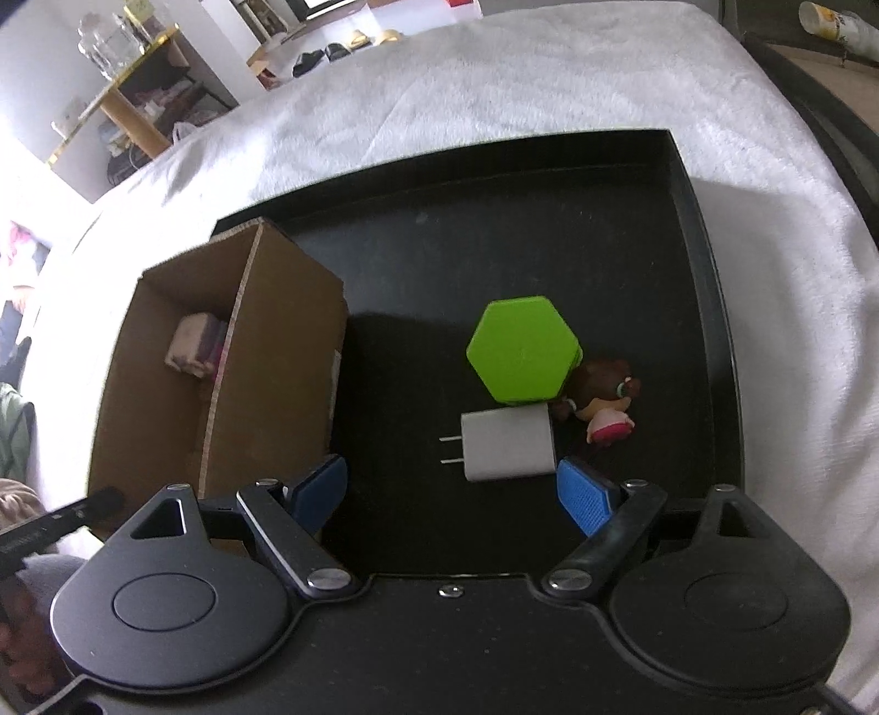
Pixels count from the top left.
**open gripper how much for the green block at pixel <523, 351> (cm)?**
around 4.5 cm

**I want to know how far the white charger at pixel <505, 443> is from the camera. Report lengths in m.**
around 0.199 m

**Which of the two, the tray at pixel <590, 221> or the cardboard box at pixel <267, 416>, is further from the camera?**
the tray

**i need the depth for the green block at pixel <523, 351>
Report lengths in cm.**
around 18.0 cm

